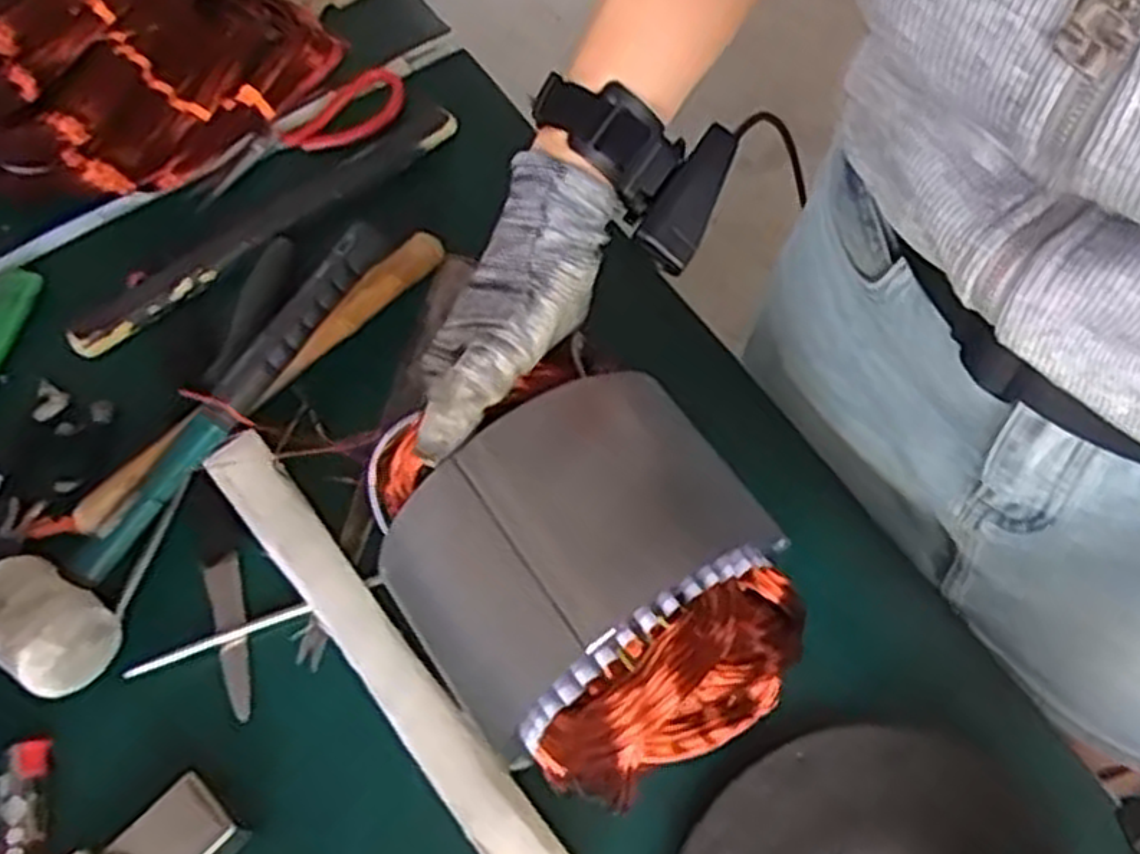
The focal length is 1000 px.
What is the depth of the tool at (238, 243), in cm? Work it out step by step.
Edges: (74, 354), (445, 113)
Real size parallel to the image plane ≈ 27.8 cm
Apparent size = sqrt((445 - 74)^2 + (354 - 113)^2) = 442 px
Distance = focal length * real size / apparent size = 1000 * 27.8 / 442 = 62.9 cm
